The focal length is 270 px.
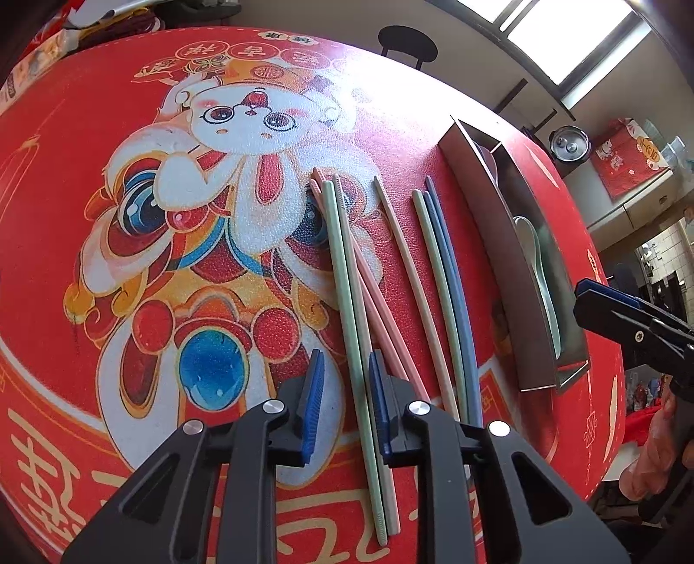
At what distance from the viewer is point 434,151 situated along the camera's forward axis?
250 millimetres

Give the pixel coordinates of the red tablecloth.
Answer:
[65,181]

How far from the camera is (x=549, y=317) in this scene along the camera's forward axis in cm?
19.0

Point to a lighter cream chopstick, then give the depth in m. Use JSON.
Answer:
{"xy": [408, 268], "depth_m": 0.172}

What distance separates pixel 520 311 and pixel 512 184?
0.172 metres

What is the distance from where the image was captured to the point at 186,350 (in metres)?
0.111

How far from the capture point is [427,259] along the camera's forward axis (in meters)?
0.184

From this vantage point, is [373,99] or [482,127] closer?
[373,99]

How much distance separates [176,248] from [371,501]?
17.5cm

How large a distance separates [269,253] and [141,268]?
75mm

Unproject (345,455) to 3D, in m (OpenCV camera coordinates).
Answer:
(0.000, 0.085, 0.118)

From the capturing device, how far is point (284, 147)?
178 mm

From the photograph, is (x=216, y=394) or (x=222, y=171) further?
(x=222, y=171)

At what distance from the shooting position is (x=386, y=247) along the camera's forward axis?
0.573ft

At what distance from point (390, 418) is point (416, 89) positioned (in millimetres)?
444

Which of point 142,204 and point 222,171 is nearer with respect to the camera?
point 142,204

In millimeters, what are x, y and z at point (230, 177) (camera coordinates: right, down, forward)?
(-74, -72, 153)

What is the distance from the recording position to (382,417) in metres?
0.078

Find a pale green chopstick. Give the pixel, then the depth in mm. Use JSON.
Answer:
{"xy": [341, 277], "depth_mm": 148}

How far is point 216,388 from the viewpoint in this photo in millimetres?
110

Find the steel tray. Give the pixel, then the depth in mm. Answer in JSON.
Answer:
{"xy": [499, 260], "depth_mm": 201}
